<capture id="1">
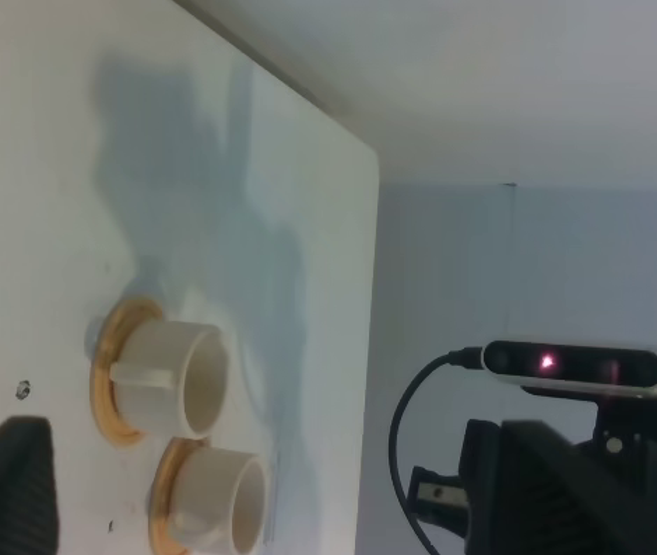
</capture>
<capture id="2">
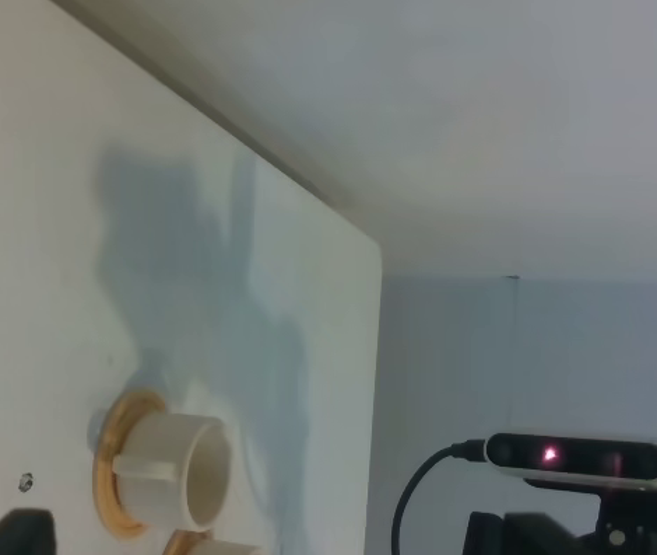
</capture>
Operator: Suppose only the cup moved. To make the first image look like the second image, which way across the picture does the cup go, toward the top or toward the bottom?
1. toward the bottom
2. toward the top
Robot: 1
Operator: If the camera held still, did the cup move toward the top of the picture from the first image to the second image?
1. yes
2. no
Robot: 2
